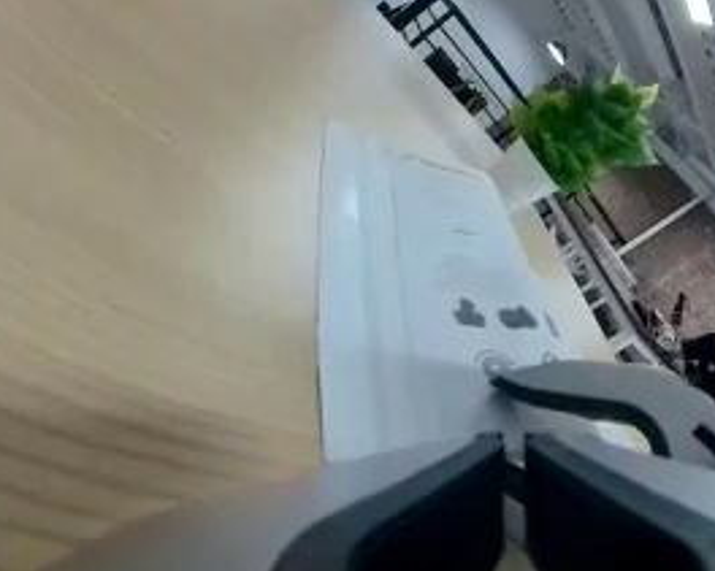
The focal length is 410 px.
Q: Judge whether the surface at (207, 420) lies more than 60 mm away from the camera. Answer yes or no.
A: Yes.
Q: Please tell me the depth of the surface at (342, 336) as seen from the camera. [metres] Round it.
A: Approximately 0.20 m.
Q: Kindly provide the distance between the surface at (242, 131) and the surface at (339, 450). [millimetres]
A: Straight line: 177 mm.
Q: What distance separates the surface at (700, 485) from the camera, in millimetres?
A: Around 57 mm.
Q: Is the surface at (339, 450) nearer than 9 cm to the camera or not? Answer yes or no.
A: No.
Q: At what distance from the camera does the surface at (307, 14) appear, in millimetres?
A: Close to 435 mm.
